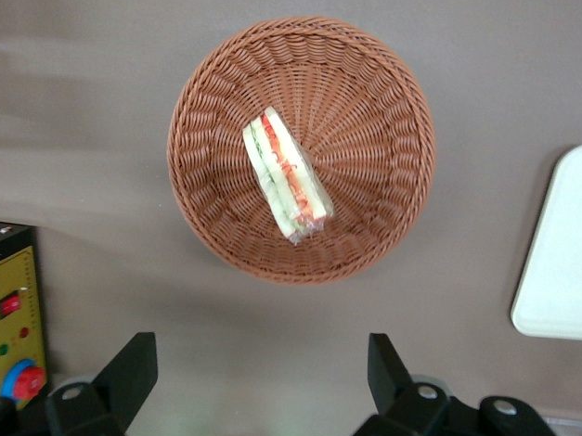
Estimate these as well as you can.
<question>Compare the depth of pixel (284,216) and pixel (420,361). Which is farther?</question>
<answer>pixel (420,361)</answer>
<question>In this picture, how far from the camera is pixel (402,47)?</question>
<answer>408 mm</answer>
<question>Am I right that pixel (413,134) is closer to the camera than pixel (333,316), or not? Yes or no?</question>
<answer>yes</answer>
